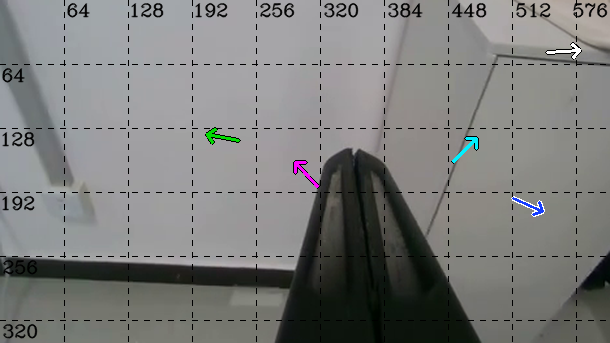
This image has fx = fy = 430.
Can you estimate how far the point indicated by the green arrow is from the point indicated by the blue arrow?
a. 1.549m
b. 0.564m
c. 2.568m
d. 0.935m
b.
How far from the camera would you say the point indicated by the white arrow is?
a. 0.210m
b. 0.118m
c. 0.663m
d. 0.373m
d.
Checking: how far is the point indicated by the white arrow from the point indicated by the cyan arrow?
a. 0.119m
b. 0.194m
a.
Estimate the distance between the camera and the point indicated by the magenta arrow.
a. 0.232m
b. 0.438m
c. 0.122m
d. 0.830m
d.
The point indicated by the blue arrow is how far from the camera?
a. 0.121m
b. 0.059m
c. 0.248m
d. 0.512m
d.
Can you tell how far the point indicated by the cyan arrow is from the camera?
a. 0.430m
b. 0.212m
a.
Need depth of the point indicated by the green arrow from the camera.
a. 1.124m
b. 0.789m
b.
